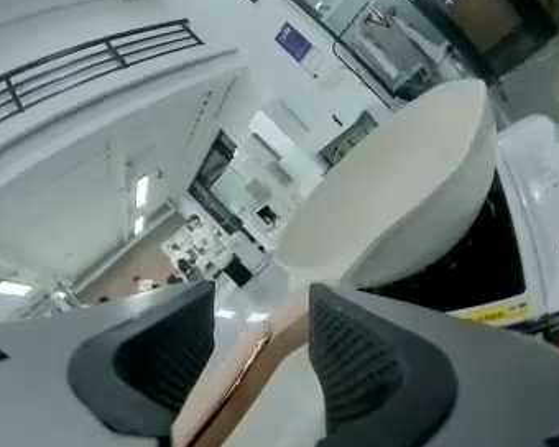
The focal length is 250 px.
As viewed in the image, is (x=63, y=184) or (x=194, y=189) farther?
(x=194, y=189)

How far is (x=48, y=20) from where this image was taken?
5.901ft

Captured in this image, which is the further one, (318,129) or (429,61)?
(318,129)

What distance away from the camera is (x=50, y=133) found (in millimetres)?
1560

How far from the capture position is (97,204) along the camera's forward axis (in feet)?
11.488

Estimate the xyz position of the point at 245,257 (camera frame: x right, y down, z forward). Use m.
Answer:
(-0.145, 0.149, 1.096)

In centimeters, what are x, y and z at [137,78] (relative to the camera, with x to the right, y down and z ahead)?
(-144.9, -142.0, 199.1)

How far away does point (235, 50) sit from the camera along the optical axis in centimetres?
284.7

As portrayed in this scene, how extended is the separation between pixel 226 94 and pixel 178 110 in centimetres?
80.9

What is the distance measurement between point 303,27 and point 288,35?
22.1 centimetres

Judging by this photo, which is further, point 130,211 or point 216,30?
point 130,211

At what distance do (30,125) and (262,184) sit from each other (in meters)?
3.025

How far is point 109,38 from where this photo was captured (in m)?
2.149

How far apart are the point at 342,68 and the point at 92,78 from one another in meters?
2.848

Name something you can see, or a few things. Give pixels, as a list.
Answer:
- pan (410,173)
- handle (230,396)

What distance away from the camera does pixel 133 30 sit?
7.669 feet

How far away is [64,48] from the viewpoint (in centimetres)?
184.0

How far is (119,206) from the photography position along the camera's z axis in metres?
4.221
